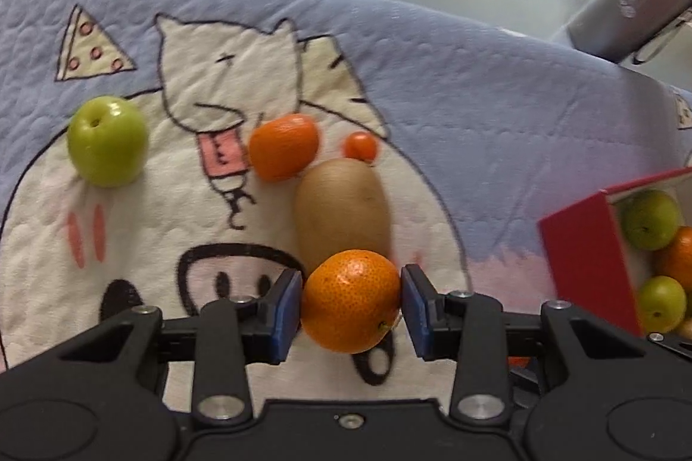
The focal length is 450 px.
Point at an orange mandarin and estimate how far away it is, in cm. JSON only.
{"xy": [352, 300], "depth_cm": 13.0}
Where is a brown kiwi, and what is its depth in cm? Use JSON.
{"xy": [343, 214], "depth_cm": 20.9}
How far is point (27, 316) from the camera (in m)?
0.18
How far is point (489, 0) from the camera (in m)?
0.40
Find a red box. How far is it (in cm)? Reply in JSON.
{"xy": [581, 232], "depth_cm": 25.5}
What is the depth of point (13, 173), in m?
0.20
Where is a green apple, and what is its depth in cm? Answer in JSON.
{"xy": [109, 148], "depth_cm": 19.2}
